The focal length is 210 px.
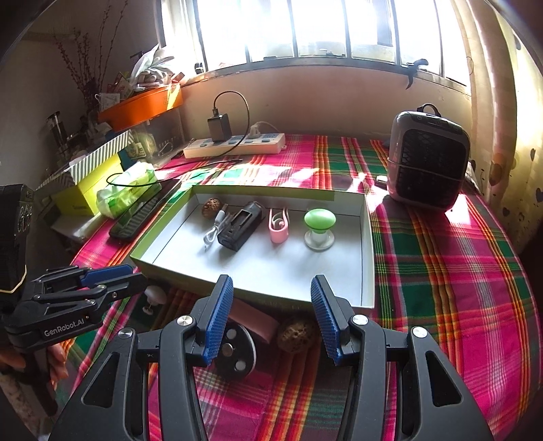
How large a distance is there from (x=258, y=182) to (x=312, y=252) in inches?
6.77

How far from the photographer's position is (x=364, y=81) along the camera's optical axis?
40.1cm

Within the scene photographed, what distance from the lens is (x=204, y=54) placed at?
17.99 inches

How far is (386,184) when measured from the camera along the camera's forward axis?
294 millimetres

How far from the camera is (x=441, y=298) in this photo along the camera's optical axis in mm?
149

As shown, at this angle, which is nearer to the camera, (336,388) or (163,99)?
(336,388)

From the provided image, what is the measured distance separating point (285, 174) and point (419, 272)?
0.846ft

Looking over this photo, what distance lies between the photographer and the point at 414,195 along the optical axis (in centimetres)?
23.3

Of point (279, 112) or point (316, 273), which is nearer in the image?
point (316, 273)

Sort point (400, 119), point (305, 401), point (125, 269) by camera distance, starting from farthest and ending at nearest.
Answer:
point (400, 119)
point (125, 269)
point (305, 401)

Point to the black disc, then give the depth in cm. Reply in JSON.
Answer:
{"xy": [234, 349], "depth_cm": 13.2}

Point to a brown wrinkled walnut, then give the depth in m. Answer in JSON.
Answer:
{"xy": [297, 334], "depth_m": 0.131}

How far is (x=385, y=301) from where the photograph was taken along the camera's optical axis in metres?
0.164

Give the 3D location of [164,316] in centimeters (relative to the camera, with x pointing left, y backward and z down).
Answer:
(10.6, -17.8, 9.0)

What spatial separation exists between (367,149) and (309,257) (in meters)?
0.348

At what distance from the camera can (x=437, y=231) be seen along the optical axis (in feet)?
0.700

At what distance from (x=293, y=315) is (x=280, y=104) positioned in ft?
1.790

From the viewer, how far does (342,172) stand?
1.134 ft

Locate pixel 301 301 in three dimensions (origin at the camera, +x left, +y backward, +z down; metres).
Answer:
(-0.023, -0.141, 0.052)
